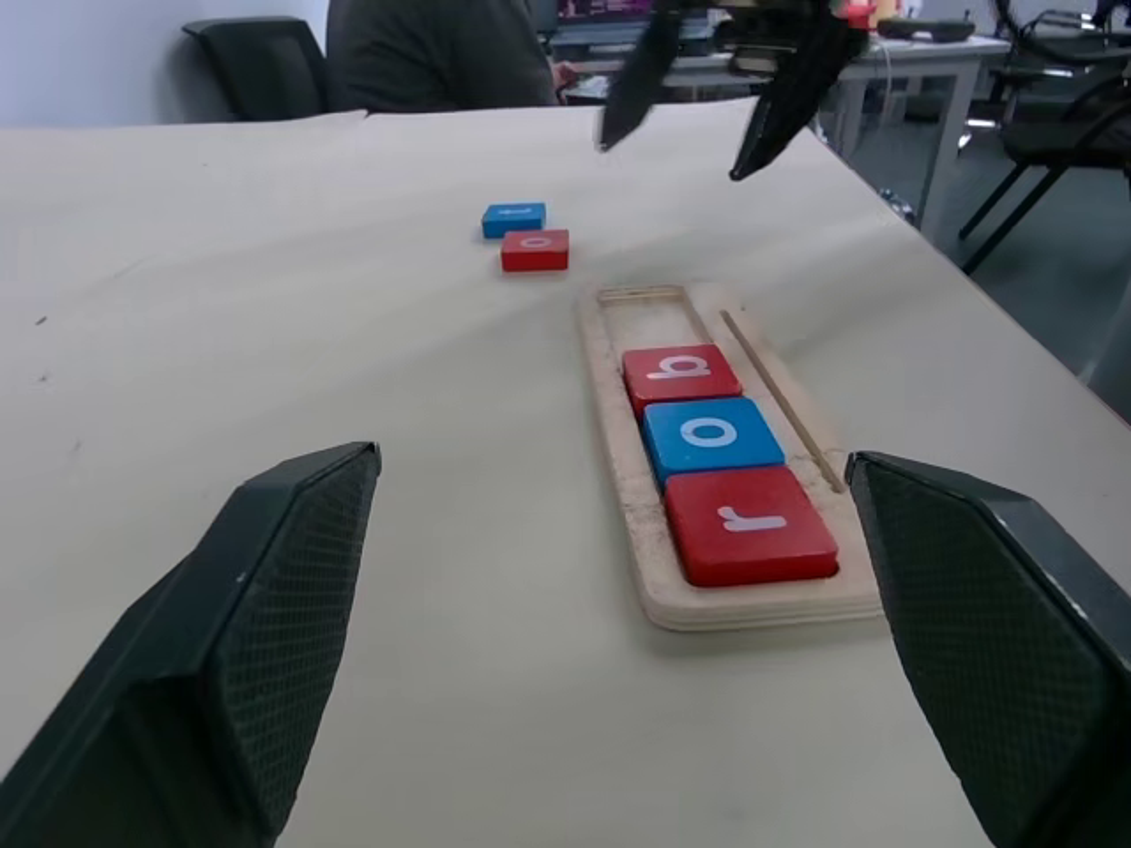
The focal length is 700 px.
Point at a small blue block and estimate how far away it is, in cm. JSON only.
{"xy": [693, 437], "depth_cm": 18.5}
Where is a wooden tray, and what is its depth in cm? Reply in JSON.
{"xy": [622, 318], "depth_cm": 27.3}
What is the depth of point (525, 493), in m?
0.186
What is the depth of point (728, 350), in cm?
24.4
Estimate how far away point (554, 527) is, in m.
0.176
